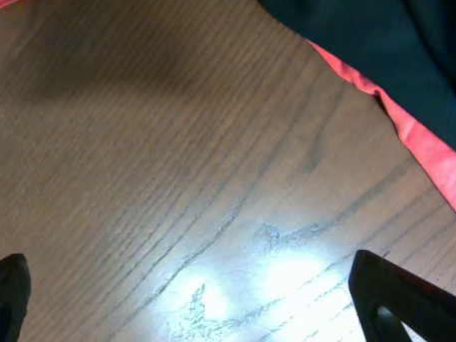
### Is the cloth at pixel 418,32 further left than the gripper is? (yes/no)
No.

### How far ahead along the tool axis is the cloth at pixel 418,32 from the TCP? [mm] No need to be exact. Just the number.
123

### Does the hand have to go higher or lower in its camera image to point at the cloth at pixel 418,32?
up

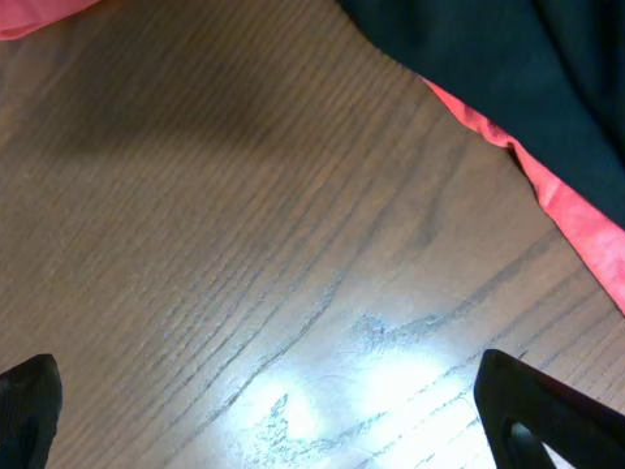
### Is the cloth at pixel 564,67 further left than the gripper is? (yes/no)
No.

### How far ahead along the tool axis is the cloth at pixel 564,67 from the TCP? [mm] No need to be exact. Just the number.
123

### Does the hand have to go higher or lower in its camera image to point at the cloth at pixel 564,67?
up

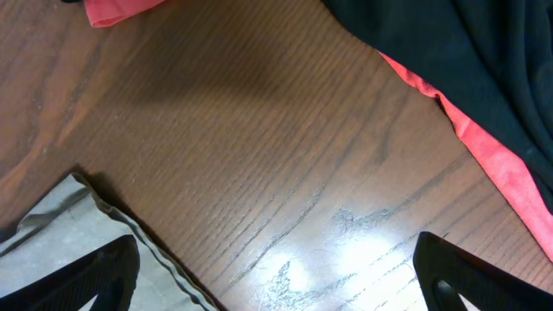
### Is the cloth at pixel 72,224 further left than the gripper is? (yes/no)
Yes.

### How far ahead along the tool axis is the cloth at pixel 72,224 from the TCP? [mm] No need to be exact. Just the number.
91

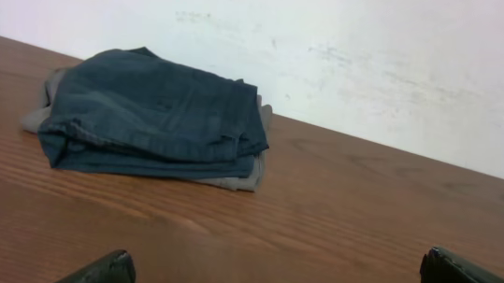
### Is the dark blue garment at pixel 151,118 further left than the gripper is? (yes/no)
Yes.

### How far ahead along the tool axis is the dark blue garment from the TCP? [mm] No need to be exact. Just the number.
292

